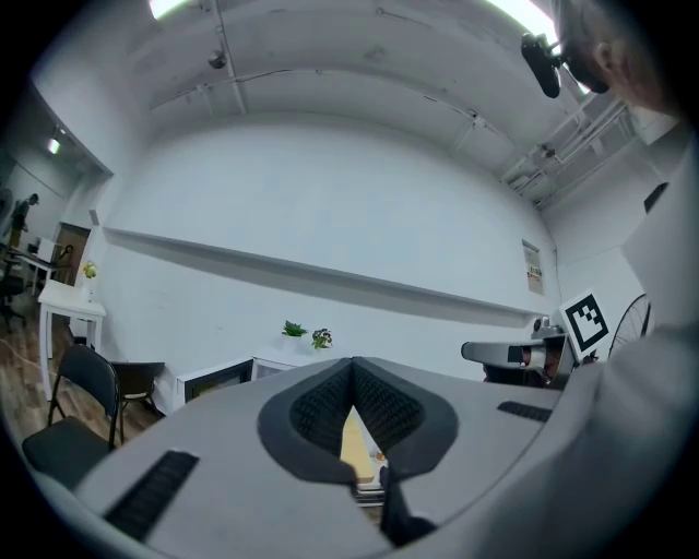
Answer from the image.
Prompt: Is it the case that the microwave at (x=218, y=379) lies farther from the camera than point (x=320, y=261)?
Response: no

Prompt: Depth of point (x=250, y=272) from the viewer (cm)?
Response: 98.7 cm

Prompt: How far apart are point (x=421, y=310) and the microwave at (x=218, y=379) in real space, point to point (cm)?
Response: 112.8 cm

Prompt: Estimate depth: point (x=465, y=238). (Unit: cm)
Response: 105.9 cm

